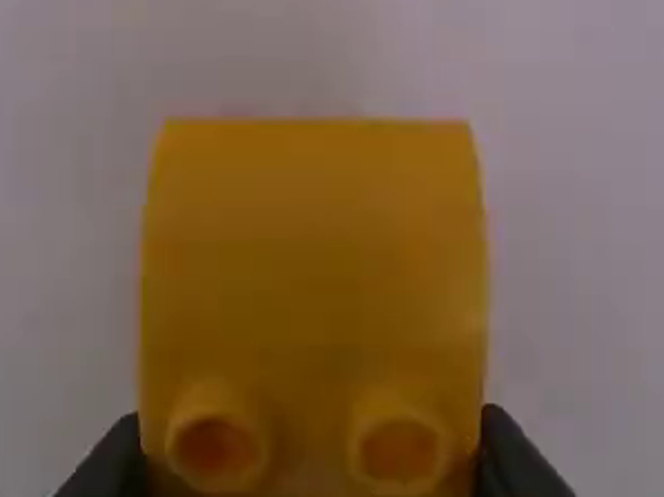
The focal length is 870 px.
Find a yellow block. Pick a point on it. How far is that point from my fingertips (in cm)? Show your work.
Where the fingertips would meet: at (313, 458), depth ≈ 9.5 cm
Yellow block: at (317, 250), depth ≈ 8.1 cm
Ahead = object depth - fingertip depth = 8.1 - 9.5 = -1.4 cm
Right of the fingertips ≈ 0.0 cm
Down from the fingertips ≈ -2.4 cm
Total distance = sqrt(ahead^2 + right^2 + down^2) = sqrt((-1.4)^2 + 0.0^2 + (-2.4)^2) = 2.8 cm
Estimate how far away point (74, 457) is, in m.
0.144
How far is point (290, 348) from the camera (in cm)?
8.0
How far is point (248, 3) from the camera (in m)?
0.134
